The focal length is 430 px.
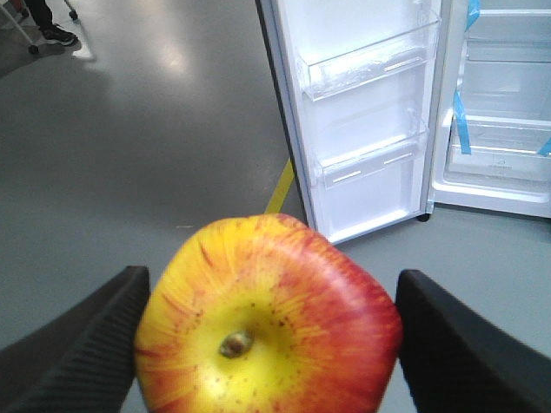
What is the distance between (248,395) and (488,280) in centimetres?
133.3

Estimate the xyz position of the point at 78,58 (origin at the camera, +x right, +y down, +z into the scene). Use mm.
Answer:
(-1255, -948, 2728)

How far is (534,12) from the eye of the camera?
1.00 metres

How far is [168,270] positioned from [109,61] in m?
2.85

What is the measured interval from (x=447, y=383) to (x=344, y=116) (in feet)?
3.10

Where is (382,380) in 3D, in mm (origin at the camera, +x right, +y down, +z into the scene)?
(24, 40, 100)

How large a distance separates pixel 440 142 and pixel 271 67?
0.60 meters

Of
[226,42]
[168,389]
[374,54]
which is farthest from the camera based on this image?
[226,42]

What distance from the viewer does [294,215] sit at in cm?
155.5

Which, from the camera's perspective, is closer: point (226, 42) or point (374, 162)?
point (374, 162)

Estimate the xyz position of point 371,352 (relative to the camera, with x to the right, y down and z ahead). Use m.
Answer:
(0.022, 0.033, 0.099)

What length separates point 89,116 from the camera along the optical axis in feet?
7.41

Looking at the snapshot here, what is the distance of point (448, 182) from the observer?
55.27 inches

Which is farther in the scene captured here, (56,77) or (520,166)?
(56,77)

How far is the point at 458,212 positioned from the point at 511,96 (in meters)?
0.43

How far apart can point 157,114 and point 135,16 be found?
1256 millimetres

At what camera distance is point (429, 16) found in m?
0.84

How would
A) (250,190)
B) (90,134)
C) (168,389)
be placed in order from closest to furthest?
1. (168,389)
2. (250,190)
3. (90,134)

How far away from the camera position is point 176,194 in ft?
5.75

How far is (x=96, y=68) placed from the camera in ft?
8.52

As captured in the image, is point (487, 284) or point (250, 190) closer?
point (487, 284)

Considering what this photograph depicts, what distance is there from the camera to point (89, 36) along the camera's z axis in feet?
9.53

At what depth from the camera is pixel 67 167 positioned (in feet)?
6.62
